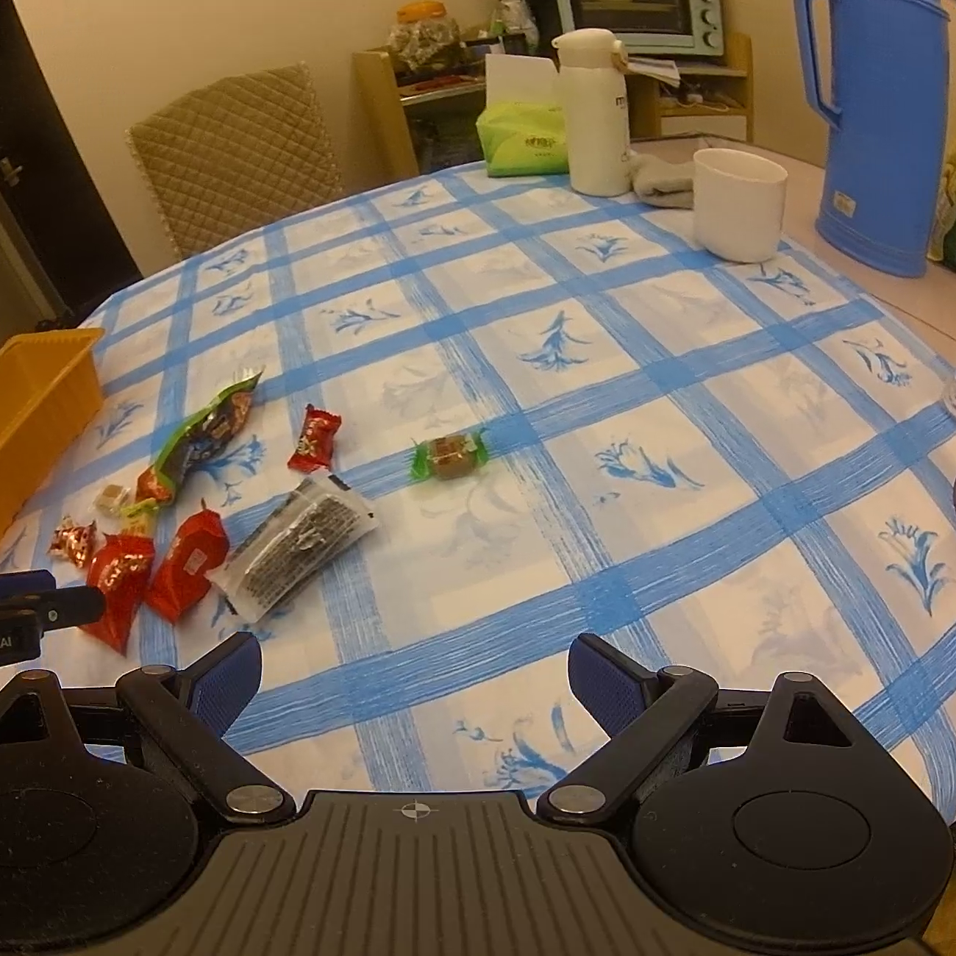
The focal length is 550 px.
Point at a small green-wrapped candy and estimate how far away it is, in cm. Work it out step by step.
Position in the image: (451, 456)
Endpoints: (411, 464), (487, 450)
Span in the image = √((487 - 411)² + (464 - 450)²) = 77 px
True span ≈ 4.1 cm
Depth = focal length × true span / span in the image = 550 × 4.1 / 77 = 29.3 cm
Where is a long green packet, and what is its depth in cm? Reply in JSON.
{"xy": [524, 140], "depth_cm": 52.3}
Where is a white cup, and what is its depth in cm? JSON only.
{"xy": [740, 190], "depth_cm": 32.1}
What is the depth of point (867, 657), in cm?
18.0
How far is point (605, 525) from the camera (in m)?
0.258
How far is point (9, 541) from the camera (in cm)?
36.3
